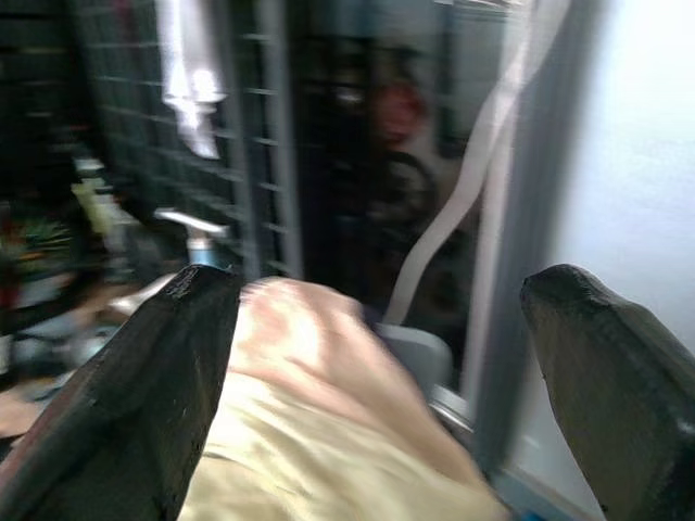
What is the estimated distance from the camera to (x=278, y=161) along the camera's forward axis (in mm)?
1113

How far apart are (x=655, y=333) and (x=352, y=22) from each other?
1.013 m

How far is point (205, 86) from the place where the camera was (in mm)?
1079

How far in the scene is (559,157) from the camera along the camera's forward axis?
2.211 ft

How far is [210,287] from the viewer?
0.083 m

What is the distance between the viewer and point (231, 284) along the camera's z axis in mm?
91

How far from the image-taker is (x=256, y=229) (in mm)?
1222

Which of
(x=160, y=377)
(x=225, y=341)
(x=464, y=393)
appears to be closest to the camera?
(x=160, y=377)

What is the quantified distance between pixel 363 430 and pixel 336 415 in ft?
0.073

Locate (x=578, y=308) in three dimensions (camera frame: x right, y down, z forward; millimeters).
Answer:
(42, 10, 79)

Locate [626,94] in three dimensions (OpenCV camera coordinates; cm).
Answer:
(39.3, -22.6, 61.6)

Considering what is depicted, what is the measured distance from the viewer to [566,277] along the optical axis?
0.090 metres

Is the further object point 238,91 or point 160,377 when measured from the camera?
point 238,91

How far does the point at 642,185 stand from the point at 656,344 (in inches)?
27.37

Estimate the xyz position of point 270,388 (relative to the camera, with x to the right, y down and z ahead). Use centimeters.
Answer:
(-5.9, 10.3, 34.1)

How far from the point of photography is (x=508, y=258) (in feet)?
2.494

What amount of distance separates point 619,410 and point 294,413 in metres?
0.276

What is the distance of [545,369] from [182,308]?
7.6 centimetres

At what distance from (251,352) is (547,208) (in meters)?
0.548

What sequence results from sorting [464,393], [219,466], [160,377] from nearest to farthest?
[160,377], [219,466], [464,393]

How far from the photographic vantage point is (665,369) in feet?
0.208

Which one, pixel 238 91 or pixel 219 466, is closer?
pixel 219 466

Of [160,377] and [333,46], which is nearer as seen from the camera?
[160,377]
